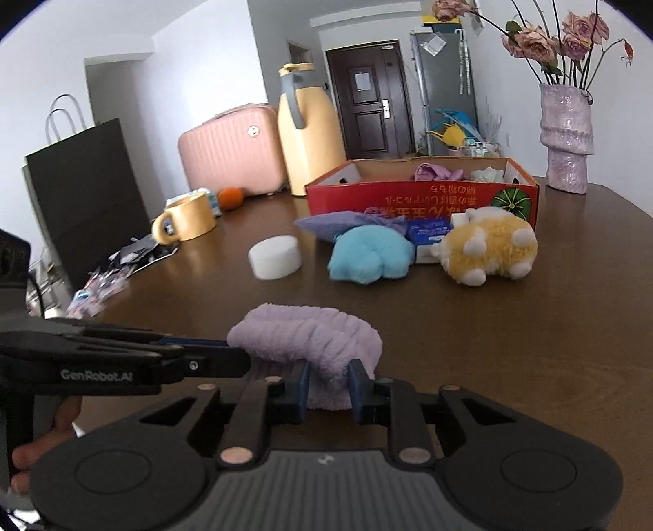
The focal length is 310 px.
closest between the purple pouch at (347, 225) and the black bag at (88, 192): The purple pouch.
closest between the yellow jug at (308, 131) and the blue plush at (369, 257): The blue plush.
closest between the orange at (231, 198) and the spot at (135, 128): The orange at (231, 198).
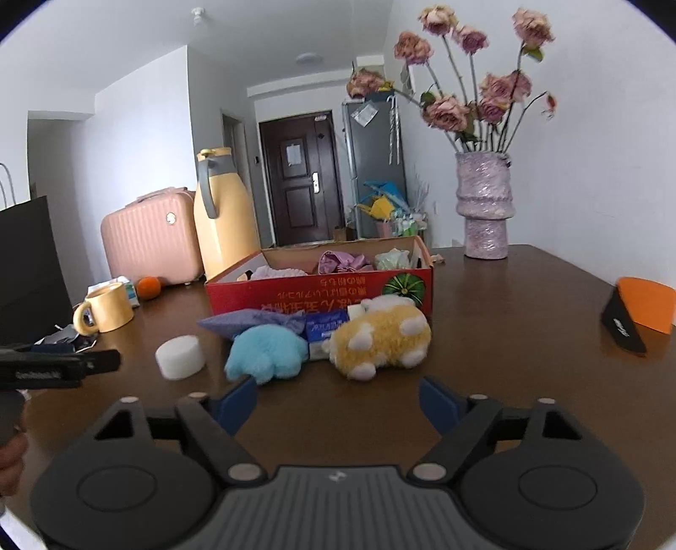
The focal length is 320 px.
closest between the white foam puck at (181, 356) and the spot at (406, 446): The spot at (406, 446).
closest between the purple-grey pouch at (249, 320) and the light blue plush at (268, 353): The light blue plush.
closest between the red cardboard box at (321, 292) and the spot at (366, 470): The spot at (366, 470).
